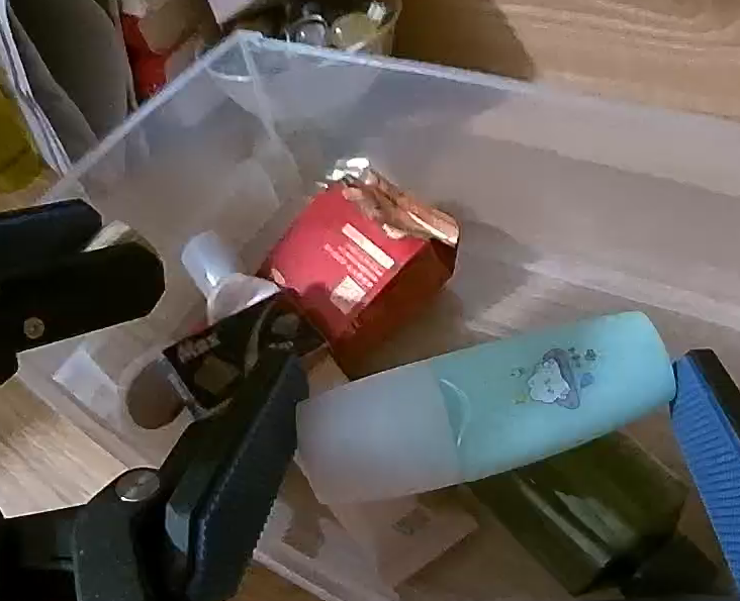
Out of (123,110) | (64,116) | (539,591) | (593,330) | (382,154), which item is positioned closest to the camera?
(593,330)

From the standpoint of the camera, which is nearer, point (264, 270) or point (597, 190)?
point (597, 190)

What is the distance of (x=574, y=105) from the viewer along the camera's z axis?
18.0 centimetres

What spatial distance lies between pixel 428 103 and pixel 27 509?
8.78 inches

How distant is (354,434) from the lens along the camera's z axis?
11.1 centimetres

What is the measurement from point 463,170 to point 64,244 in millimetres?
145

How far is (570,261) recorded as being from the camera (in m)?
0.234

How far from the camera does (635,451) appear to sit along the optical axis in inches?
5.80

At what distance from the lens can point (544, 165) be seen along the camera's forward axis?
0.206 metres

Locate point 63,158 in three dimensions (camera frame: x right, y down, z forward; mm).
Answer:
(-172, -70, 309)

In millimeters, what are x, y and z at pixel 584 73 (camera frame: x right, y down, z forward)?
(110, -118, 295)

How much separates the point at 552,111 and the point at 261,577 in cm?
17.7

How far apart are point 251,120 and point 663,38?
20.0 centimetres

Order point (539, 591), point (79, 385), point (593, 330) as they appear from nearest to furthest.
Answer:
point (593, 330) < point (539, 591) < point (79, 385)

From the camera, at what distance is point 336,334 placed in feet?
0.699

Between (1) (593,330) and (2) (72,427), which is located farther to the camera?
(2) (72,427)

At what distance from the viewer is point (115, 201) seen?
0.219 meters

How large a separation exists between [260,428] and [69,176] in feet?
0.499

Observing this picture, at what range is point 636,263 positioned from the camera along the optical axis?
0.220m

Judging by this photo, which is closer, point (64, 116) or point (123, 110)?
point (64, 116)

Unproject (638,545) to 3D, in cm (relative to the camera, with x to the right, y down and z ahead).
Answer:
(6.1, 6.2, 13.3)

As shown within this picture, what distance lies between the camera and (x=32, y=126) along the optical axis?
1.061ft

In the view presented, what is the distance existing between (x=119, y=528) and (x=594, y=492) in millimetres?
111
